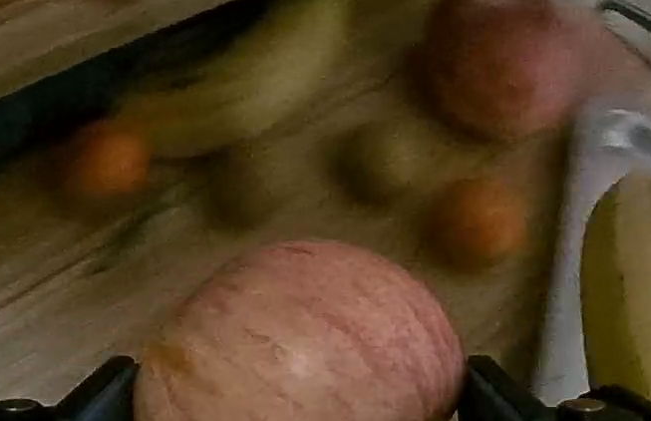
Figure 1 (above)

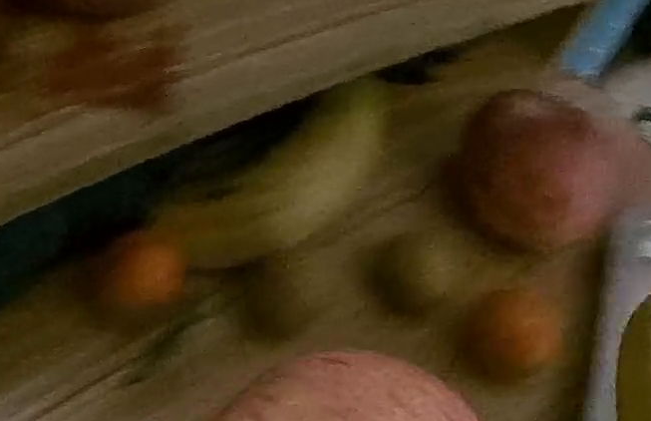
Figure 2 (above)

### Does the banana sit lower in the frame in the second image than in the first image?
yes

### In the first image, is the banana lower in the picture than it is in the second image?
no

